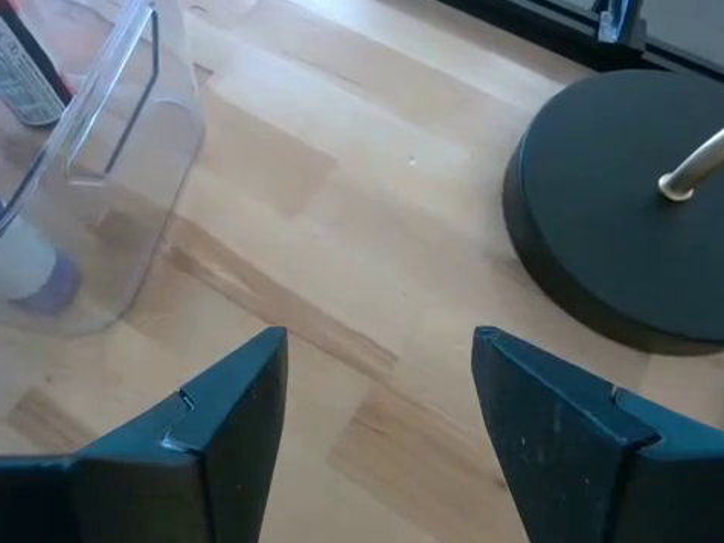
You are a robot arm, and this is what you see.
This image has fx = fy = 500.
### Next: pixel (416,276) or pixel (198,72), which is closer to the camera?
Pixel (416,276).

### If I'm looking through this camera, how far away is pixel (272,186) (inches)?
Approx. 10.3 inches.

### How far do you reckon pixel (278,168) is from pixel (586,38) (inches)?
Approx. 7.6 inches.

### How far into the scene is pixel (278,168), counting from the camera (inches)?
Approx. 10.5 inches.

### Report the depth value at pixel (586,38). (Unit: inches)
Approx. 11.4 inches.

